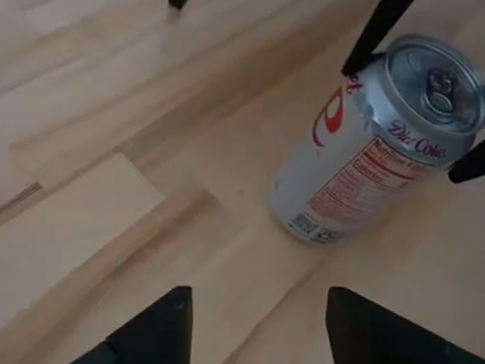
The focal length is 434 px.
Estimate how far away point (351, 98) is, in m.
0.190
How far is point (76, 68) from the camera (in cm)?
28.1
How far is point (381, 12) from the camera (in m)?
0.176
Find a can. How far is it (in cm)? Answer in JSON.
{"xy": [378, 142], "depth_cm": 18.6}
